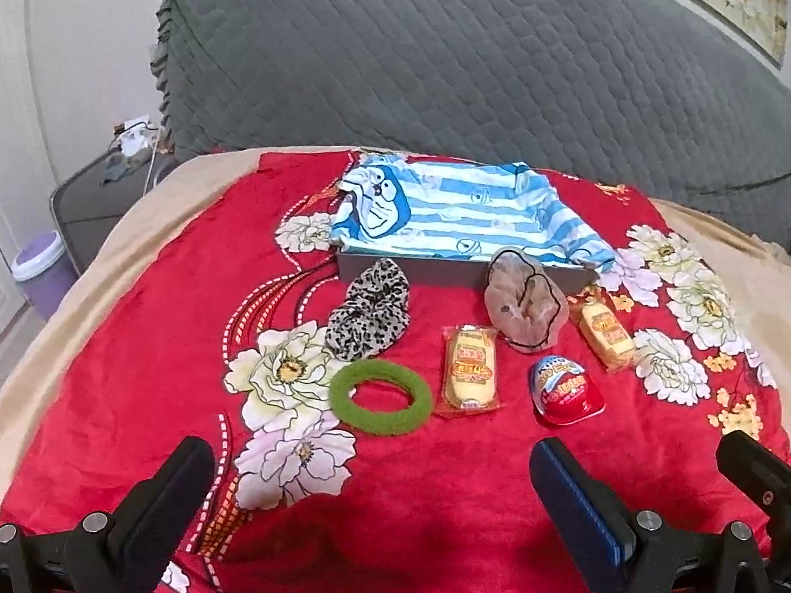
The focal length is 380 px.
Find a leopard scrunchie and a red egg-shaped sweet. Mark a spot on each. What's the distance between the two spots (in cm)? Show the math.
Leopard scrunchie: at (371, 308), depth ≈ 36.8 cm
Red egg-shaped sweet: at (566, 392), depth ≈ 27.8 cm
Gap in the image plane ≈ 17.5 cm
Depth gap = 36.8 − 27.8 = 9.0 cm
Straight-line distance = √(gap in the image plane² + depth gap²) = √(17.5² + 9.0²) = 19.7 cm
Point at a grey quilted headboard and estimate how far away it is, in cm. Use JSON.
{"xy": [473, 51], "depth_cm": 61.7}
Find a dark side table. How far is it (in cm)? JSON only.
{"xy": [94, 204], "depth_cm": 77.0}
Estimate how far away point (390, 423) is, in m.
0.285
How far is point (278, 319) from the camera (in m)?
0.372
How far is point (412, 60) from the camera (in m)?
0.643
